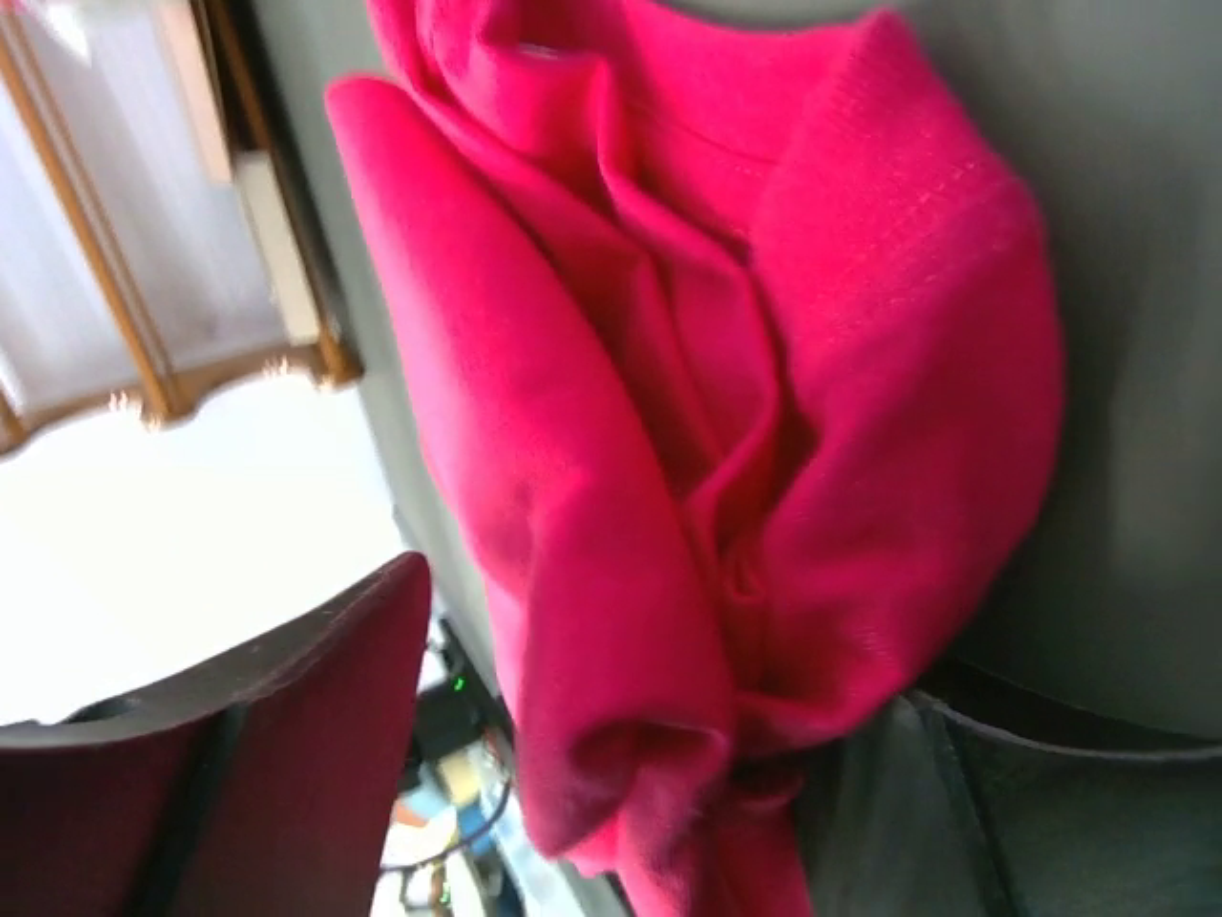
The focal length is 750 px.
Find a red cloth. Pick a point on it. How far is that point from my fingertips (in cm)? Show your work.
Where the fingertips would meet: at (592, 566), depth ~ 14.9 cm
Red cloth: at (715, 277), depth ~ 9.5 cm
Forward = object depth - fingertip depth = 9.5 - 14.9 = -5.4 cm
Right of the fingertips ~ 1.7 cm
Down from the fingertips ~ -4.4 cm
Distance = sqrt(forward**2 + right**2 + down**2) = sqrt((-5.4)**2 + 1.7**2 + (-4.4)**2) = 7.2 cm
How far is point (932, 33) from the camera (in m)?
0.077
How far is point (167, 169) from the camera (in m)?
0.662
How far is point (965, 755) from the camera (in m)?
0.064
